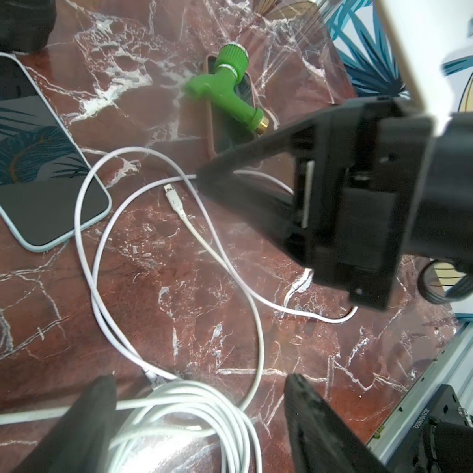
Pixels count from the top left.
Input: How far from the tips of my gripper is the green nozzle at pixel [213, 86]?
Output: The gap is 11.9 inches.
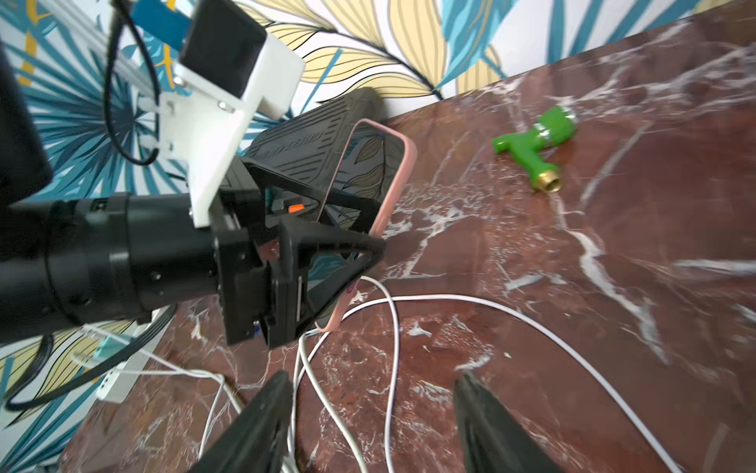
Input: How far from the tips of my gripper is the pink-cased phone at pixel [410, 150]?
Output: The gap is 5.1 inches.
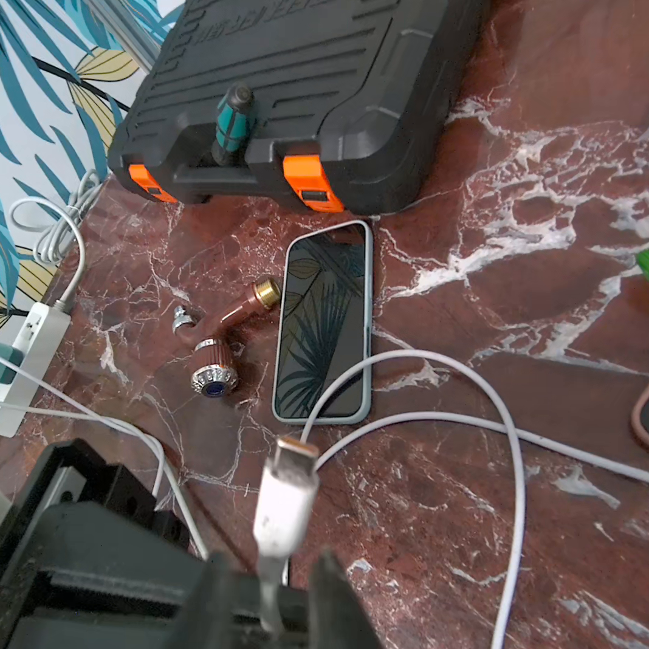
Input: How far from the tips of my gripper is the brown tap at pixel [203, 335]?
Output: The gap is 10.8 inches.
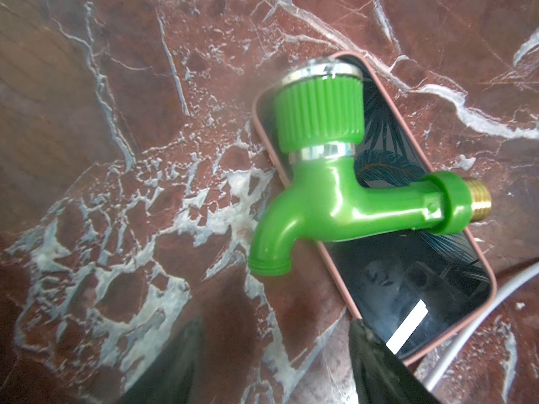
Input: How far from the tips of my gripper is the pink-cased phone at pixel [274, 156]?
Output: The gap is 3.2 inches.
